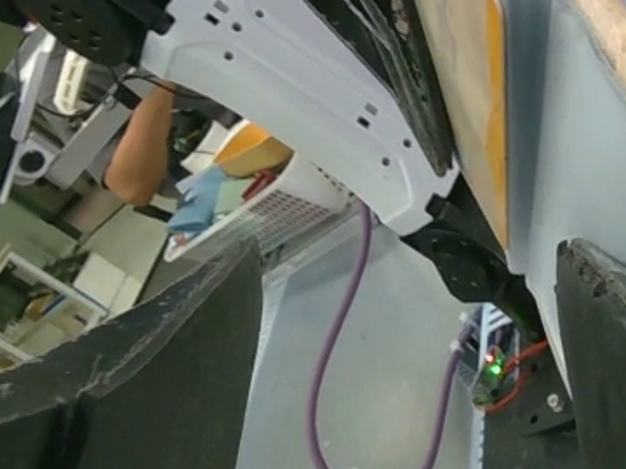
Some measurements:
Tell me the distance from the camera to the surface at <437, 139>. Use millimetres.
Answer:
192
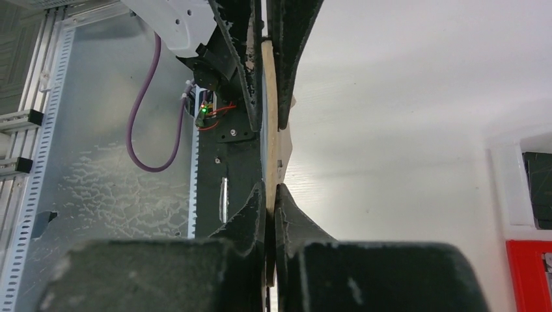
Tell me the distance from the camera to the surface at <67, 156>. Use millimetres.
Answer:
559
